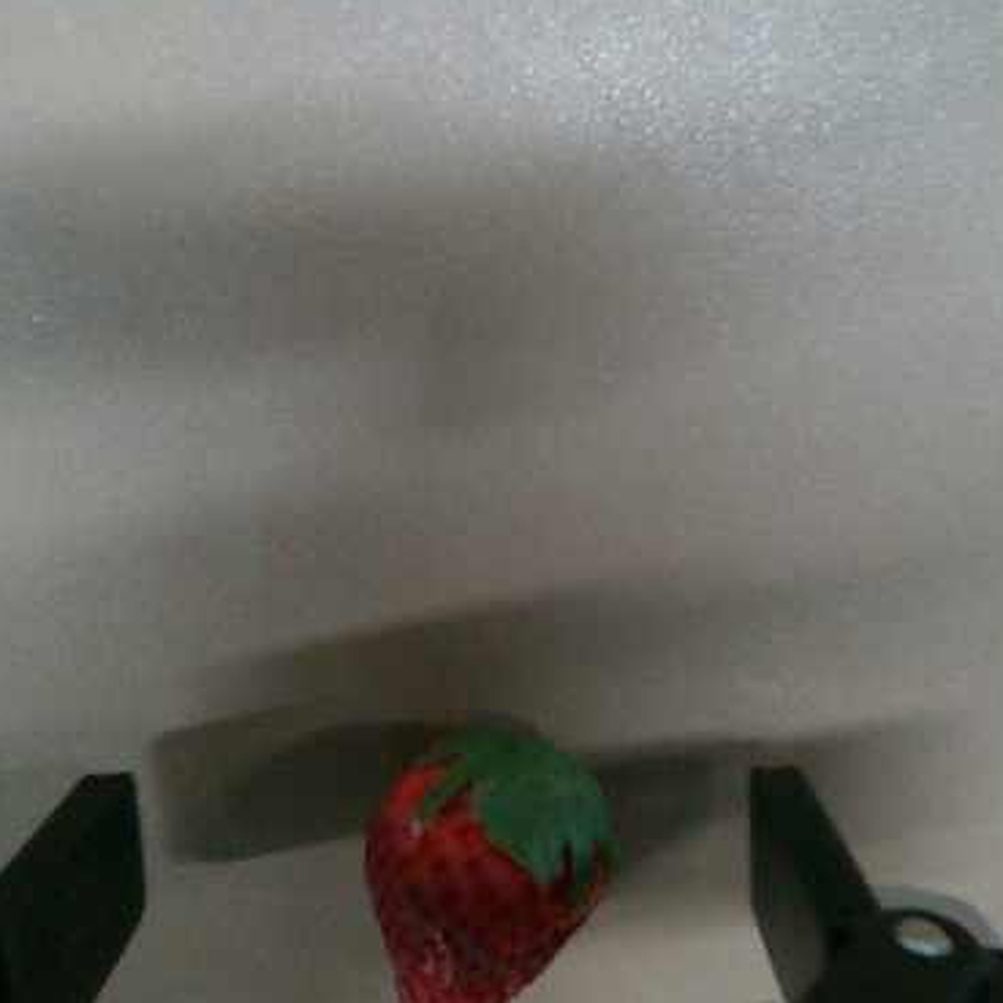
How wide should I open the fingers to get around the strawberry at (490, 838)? Just about 0.032 m.
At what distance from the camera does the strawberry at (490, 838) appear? 0.126 m or so.
